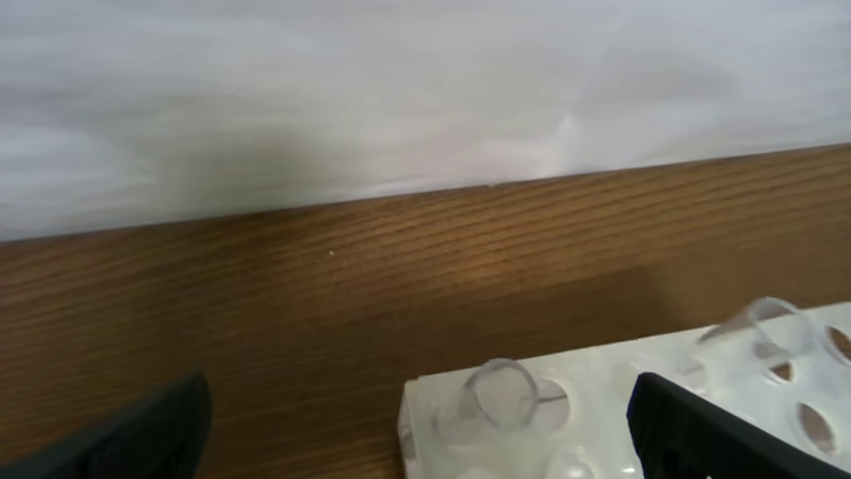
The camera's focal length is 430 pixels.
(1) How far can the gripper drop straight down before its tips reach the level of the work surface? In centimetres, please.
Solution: 13.5cm.
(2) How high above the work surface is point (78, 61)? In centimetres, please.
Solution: 11.5cm.
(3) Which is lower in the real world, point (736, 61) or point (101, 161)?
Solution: Point (101, 161).
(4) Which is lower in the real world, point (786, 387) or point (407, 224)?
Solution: Point (407, 224).
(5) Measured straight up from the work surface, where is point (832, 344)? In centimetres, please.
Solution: 8.9cm.
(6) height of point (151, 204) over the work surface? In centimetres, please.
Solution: 1.7cm.
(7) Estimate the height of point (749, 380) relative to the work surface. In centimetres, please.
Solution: 8.8cm.
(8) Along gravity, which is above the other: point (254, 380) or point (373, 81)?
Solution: Point (373, 81).
